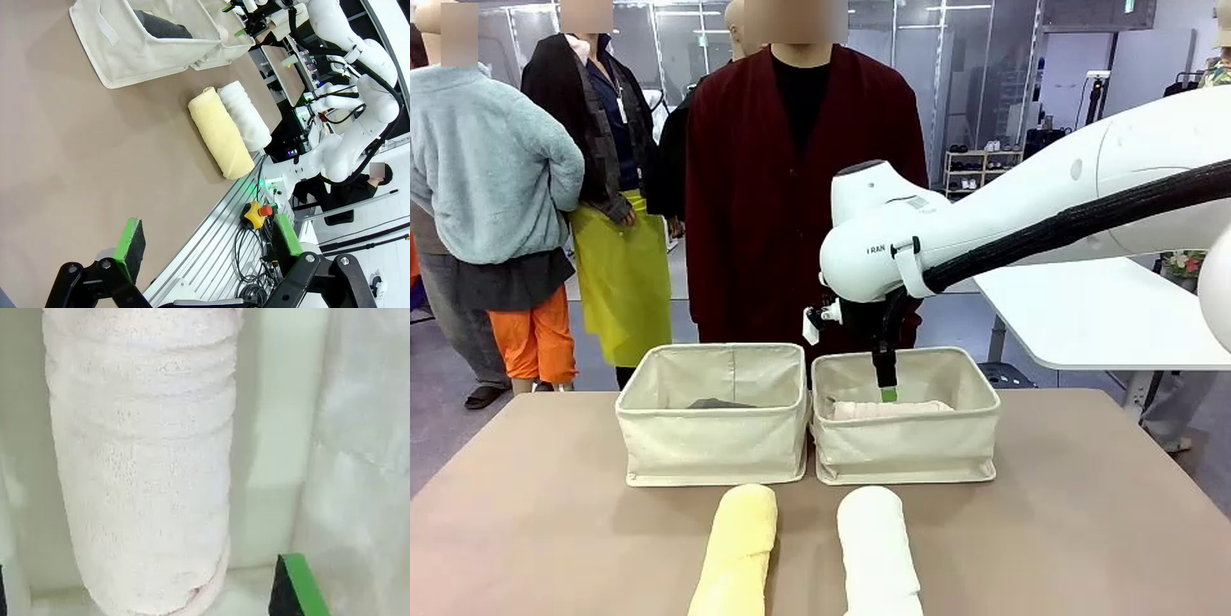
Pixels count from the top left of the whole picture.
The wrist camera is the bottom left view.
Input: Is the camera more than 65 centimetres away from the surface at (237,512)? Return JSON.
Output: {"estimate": false}
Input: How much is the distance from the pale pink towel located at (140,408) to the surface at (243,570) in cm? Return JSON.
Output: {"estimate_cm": 20}
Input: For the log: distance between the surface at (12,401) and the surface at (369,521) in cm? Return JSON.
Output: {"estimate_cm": 20}
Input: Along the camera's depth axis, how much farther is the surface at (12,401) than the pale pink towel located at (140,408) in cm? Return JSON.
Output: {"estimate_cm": 6}
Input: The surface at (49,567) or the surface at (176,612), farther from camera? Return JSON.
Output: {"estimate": "surface at (49,567)"}
